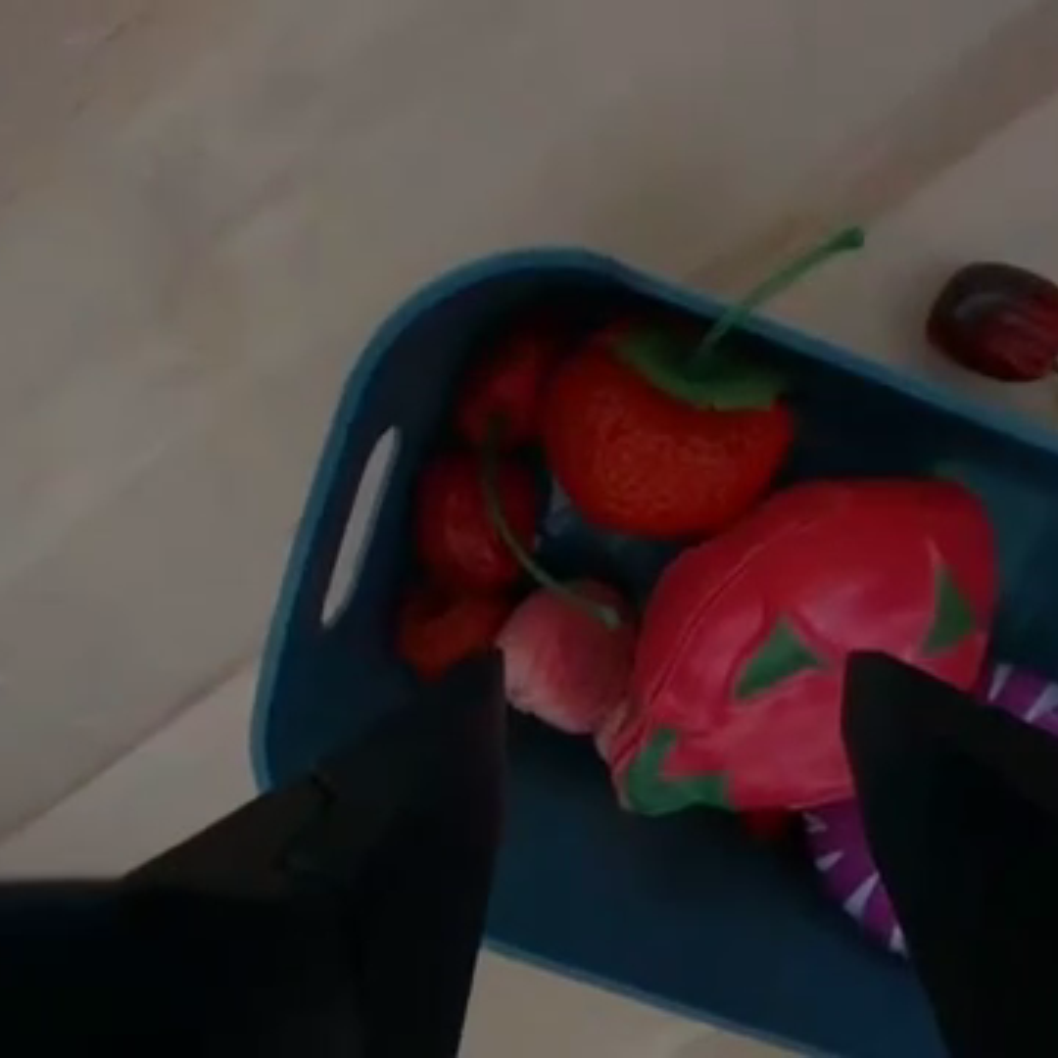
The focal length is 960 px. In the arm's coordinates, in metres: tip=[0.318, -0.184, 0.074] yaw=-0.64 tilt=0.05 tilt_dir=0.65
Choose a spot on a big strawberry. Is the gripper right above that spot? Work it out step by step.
Big strawberry: at (662, 412)
Spot straight below the gripper: (645, 560)
Offset right in the image ≈ 0.002 m
Offset up in the image ≈ 0.025 m
Image right, in the arm's axes = (cos(yaw), sin(yaw)) = (cos(-0.64), sin(-0.64)) = (0.802, -0.597)
Image up, in the arm's axes = (-sin(yaw), cos(yaw)) = (0.597, 0.802)
Move = offset right × image right + offset up × image up = 0.002 × (0.802, -0.597) + 0.025 × (0.597, 0.802) = (0.017, 0.019) m
Target = tip + move = (0.318, -0.184) + (0.017, 0.019) = (0.335, -0.165) m
Length of the move = √(0.017² + 0.019²) = 0.025 m
Lined up (within 0.02 m)? 0.025 ≥ 0.02, so no
